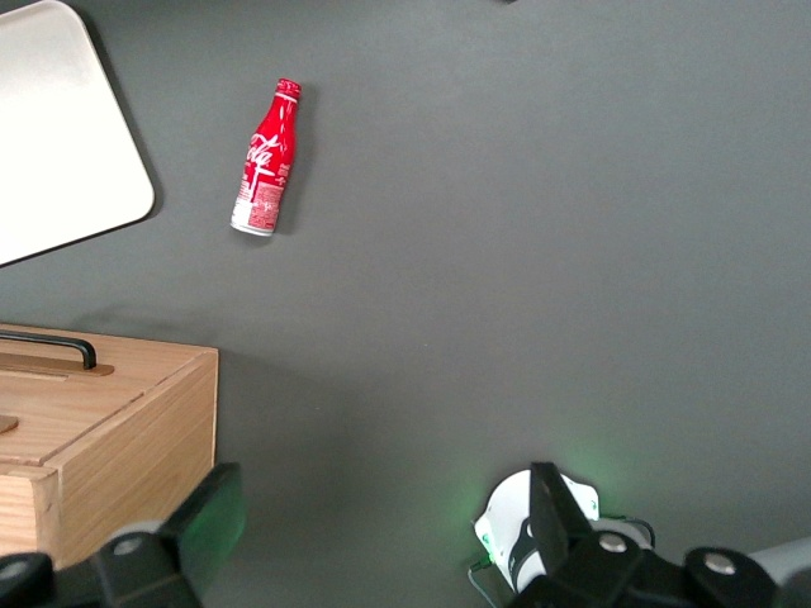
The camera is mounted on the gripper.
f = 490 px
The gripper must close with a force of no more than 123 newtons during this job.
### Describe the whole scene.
A red and white bottle lies on a plain grey surface, near a flat white object with rounded corners that is cut off by the edge of the photo. A wooden box with a black handle sits at the left. Black gripper parts reach in from the bottom, and a white device with a cable is behind the right one.

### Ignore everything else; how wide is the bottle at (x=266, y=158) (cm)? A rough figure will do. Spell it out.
five centimetres

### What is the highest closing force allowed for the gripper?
123 newtons

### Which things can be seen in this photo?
A red and white bottle, a flat white tray-like object, a wooden box with a black handle, and a white device partly hidden behind black gripper parts are in view.

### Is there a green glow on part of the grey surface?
Yes, there is.

